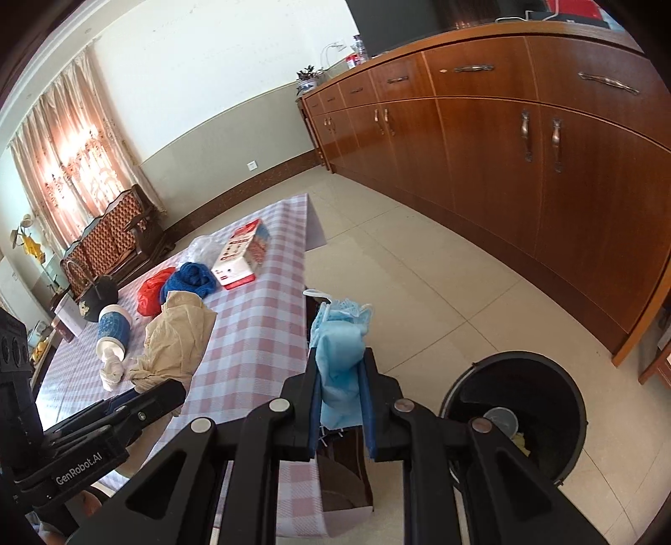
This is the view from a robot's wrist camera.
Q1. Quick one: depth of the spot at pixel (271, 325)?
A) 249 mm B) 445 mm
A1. A

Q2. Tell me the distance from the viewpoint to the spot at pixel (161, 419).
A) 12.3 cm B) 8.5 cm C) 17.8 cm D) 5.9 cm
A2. A

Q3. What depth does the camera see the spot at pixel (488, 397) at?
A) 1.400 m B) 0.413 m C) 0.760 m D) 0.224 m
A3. B

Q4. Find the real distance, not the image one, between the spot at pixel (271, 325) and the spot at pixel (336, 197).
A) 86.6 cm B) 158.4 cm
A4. B

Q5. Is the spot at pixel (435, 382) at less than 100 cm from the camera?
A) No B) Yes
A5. B

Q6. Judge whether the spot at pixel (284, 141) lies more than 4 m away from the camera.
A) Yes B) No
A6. B

